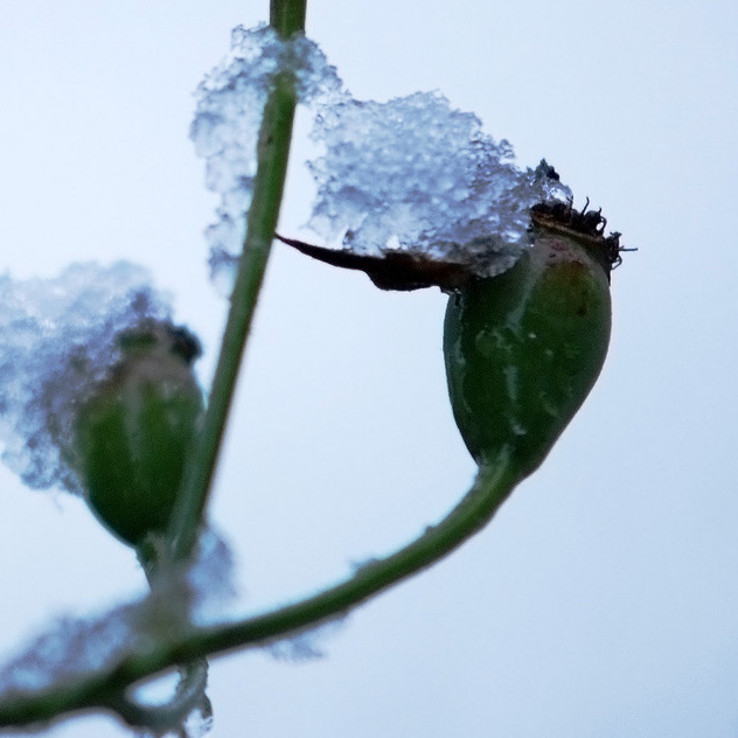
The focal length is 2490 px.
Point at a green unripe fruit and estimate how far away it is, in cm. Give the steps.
Position in the image: (530, 340)
Edge pixels: (481, 461), (583, 215)
Size in pixels = sqrt((583 - 481)^2 + (461 - 215)^2) = 266 px
Physical size ≈ 1.5 cm
Depth = focal length * physical size / size in pixels = 2490 * 1.5 / 266 = 14.0 cm
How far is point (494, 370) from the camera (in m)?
0.139
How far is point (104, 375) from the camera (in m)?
0.139
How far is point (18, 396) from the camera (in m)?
0.143
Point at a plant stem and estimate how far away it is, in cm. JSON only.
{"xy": [251, 252], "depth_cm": 12.7}
